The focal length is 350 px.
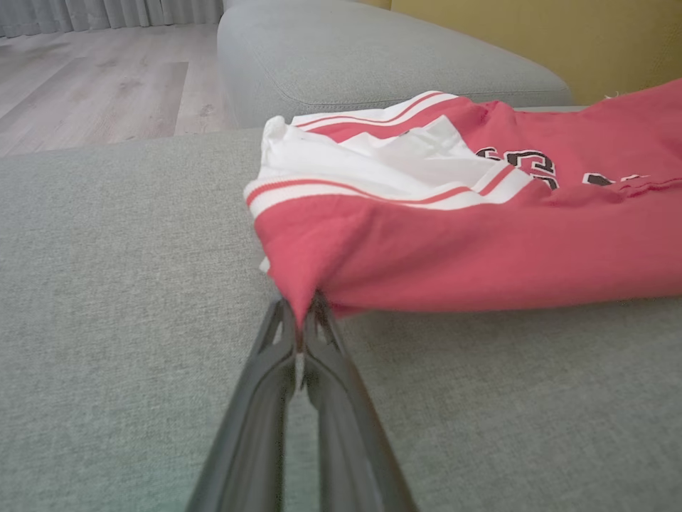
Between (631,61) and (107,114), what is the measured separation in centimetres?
157.8

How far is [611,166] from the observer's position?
0.872ft

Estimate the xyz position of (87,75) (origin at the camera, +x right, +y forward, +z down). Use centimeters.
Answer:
(-132.0, 166.9, -95.1)

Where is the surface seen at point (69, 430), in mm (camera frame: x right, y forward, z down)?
(-92, 103, 60)

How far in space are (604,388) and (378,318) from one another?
8.8 centimetres

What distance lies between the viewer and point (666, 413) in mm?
134

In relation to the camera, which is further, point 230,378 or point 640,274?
point 640,274

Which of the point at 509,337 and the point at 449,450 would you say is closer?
the point at 449,450

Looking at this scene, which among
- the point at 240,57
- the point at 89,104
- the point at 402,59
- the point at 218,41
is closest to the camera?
the point at 402,59

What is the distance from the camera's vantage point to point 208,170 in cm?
24.1

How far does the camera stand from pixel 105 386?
116 mm

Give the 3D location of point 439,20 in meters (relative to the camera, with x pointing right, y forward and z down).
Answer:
(0.297, 1.108, -0.716)

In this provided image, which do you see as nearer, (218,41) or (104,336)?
(104,336)

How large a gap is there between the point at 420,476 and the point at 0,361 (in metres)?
0.163

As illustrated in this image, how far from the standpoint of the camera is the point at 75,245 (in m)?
0.170

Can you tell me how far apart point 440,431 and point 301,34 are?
0.805 meters

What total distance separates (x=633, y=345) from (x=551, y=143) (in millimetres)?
197

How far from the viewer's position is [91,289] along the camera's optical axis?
0.148 m

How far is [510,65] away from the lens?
646 millimetres

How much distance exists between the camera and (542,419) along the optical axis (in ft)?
0.415

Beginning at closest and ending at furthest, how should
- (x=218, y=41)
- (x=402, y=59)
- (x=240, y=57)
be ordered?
(x=402, y=59)
(x=240, y=57)
(x=218, y=41)

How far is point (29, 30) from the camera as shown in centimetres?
248.7

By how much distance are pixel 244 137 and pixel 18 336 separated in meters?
0.228
